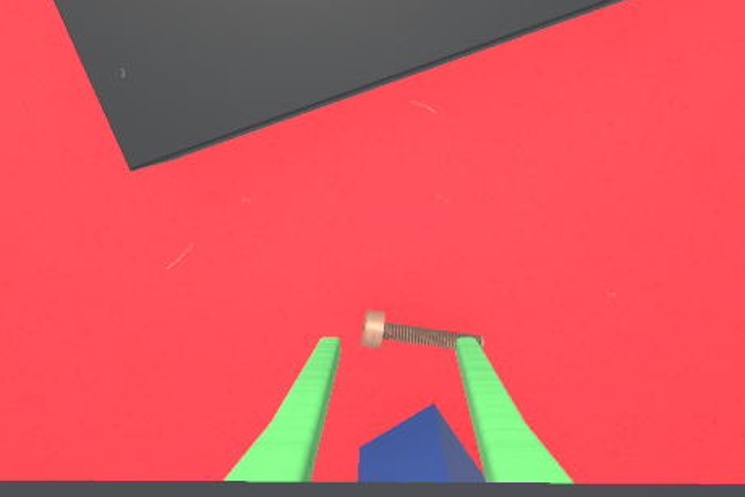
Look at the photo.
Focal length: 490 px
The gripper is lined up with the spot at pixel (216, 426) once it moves 63 mm to the left and 45 mm down.
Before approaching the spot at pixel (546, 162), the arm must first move 48 mm to the right and 46 mm up.
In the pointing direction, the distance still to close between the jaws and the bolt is 25 mm.
